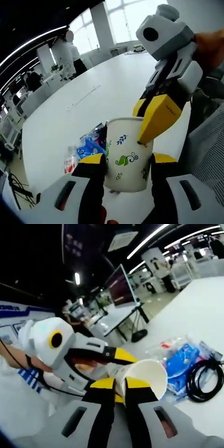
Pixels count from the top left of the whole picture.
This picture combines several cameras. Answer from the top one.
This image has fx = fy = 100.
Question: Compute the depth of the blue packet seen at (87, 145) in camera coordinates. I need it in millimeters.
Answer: It's 276mm away.

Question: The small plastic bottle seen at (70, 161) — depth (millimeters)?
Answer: The camera is 227mm from the small plastic bottle seen at (70, 161).

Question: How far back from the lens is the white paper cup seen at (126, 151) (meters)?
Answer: 0.088m.

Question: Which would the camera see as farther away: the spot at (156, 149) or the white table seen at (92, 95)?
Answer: The white table seen at (92, 95), it's more distant.

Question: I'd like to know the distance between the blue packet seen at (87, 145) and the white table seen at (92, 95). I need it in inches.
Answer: They're about 14.1in apart.

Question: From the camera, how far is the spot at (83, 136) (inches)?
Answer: 12.7in or so.

